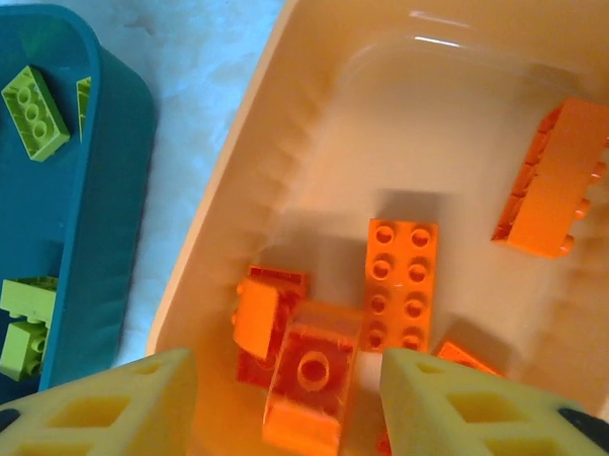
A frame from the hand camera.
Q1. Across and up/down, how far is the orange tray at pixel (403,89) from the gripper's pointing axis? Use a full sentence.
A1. The alignment correction needed for the orange tray at pixel (403,89) in the gripper's frame is 6.2 centimetres right and 4.2 centimetres up.

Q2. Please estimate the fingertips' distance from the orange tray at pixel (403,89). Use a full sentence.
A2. From the fingertips, the distance to the orange tray at pixel (403,89) comes to 16.6 centimetres.

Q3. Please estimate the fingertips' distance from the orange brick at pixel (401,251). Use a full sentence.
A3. From the fingertips, the distance to the orange brick at pixel (401,251) comes to 11.2 centimetres.

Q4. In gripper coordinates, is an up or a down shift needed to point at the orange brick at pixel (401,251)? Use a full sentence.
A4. In the gripper frame, pointing straight at the orange brick at pixel (401,251) requires the gripper to move down.

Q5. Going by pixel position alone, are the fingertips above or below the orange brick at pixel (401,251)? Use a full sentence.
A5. In the image, the fingertips are below the orange brick at pixel (401,251).

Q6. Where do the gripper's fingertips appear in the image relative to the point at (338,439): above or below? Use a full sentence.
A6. In the image, the gripper's fingertips are above the point at (338,439).

